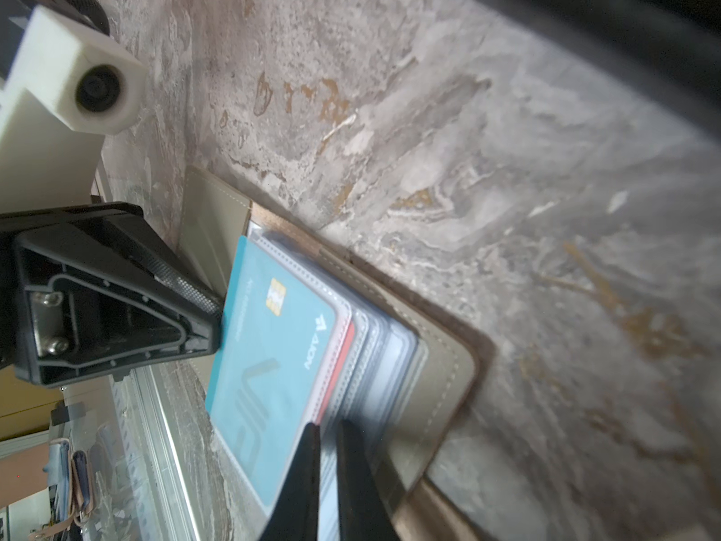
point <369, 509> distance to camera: 0.06 m
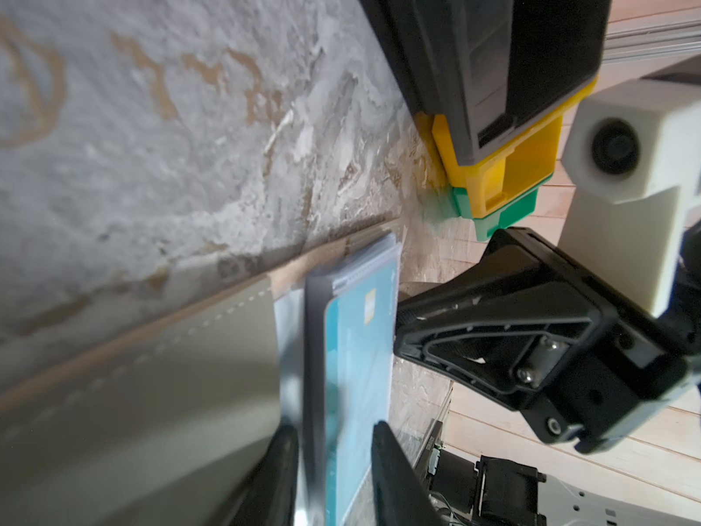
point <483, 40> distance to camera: 0.10 m
